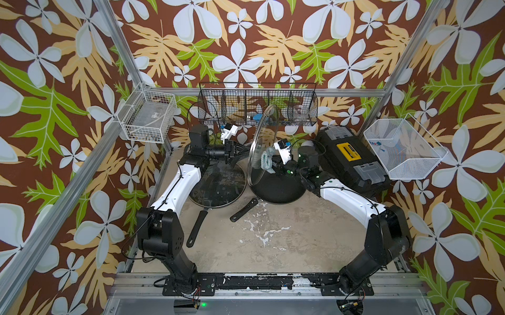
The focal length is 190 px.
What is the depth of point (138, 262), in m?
0.818
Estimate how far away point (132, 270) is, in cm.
79.6
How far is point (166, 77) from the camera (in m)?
0.912
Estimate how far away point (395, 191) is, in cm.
90.2
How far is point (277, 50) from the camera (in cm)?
81.7
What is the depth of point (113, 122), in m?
0.747
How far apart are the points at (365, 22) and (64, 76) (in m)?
1.048
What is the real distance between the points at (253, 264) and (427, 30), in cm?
115.8
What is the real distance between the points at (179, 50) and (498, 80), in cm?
105.3
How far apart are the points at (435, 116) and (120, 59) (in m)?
1.253
